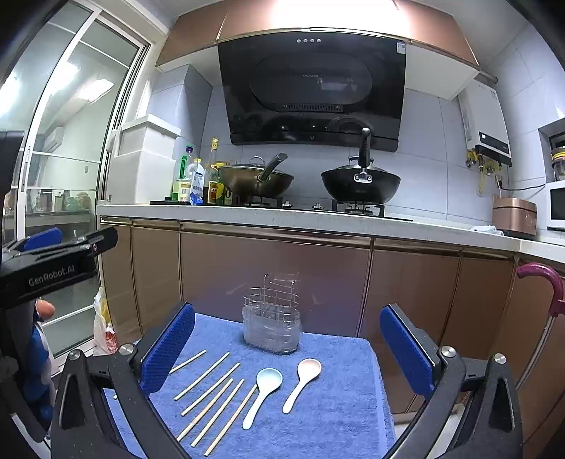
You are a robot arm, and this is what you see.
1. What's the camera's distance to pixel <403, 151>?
98.9 cm
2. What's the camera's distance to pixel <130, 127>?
64.5 cm
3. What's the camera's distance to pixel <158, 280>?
66.6 cm
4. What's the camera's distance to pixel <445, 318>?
50.8 cm
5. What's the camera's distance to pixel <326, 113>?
89.2 cm
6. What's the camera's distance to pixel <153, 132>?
67.8 cm
